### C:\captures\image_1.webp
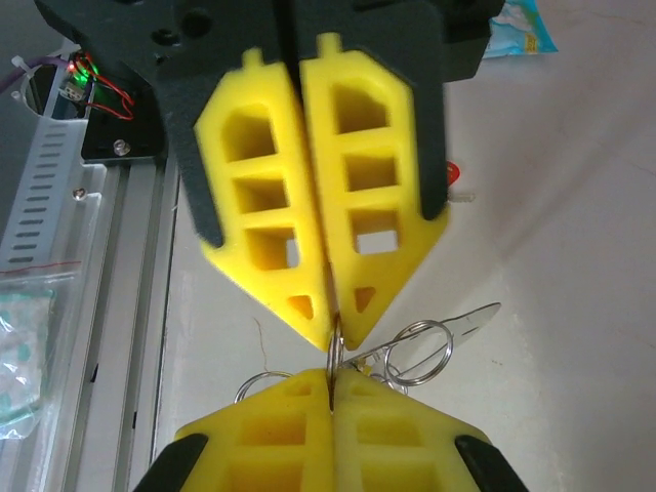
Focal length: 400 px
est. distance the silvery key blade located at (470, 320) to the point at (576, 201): 14.5 centimetres
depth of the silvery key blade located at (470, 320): 28.7 centimetres
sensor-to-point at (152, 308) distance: 28.8 centimetres
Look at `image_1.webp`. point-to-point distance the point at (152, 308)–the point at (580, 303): 31.2 centimetres
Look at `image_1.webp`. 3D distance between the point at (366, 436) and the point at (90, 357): 26.4 centimetres
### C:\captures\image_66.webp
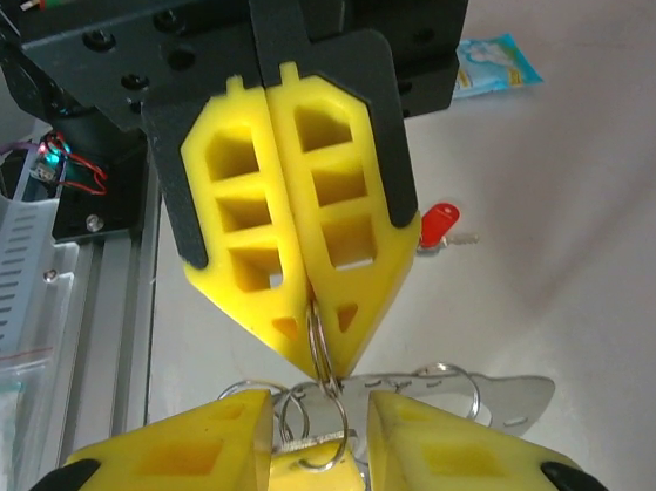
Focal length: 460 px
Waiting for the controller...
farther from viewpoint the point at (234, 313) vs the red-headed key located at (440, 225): The red-headed key located at (440, 225)
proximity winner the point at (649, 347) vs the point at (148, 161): The point at (649, 347)
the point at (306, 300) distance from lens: 9.6 centimetres
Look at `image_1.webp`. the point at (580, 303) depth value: 29.3 centimetres
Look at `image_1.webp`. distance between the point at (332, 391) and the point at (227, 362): 21.0 centimetres
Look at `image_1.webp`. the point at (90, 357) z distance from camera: 27.2 centimetres
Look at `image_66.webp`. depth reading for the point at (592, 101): 43.8 centimetres
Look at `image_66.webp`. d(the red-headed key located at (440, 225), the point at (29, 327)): 30.6 centimetres
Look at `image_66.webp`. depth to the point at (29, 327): 31.4 centimetres
